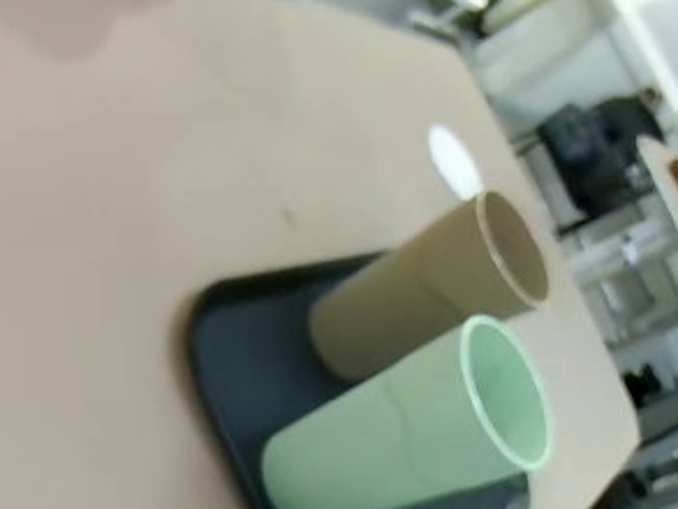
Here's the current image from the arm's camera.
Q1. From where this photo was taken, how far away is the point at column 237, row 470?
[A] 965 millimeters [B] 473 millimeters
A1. [B]

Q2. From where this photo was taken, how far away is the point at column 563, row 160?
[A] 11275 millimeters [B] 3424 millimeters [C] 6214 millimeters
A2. [B]

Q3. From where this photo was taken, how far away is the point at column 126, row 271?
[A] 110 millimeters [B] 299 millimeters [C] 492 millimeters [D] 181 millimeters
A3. [C]

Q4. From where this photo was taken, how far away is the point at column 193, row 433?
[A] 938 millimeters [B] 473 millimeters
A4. [B]

